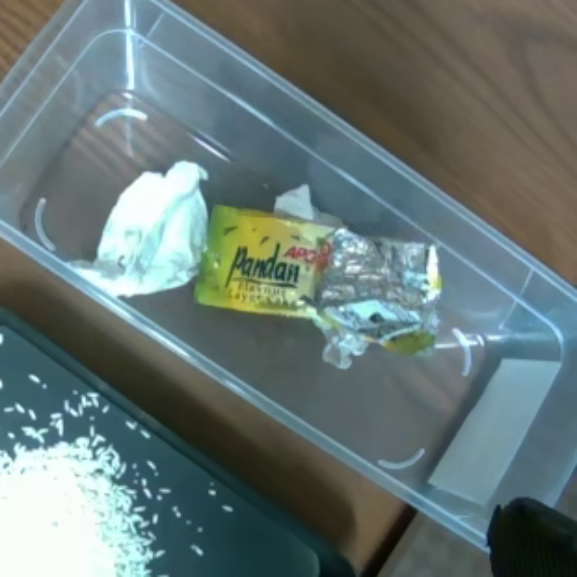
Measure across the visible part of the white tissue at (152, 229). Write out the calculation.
Physical size ≈ 5.5 cm
Edge pixels: (116, 204), (199, 261)
Apparent size = √((199 - 116)² + (261 - 204)²) = 101 px
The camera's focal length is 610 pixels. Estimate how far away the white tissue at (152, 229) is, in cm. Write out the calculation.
Depth = focal length · physical size / apparent size = 610 · 5.5 / 101 = 33.2 cm
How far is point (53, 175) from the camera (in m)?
0.359
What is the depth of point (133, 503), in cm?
35.0
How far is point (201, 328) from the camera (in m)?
0.366
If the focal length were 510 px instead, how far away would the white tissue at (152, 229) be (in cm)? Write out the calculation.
Depth = focal length · physical size / apparent size = 510 · 5.5 / 101 = 27.8 cm
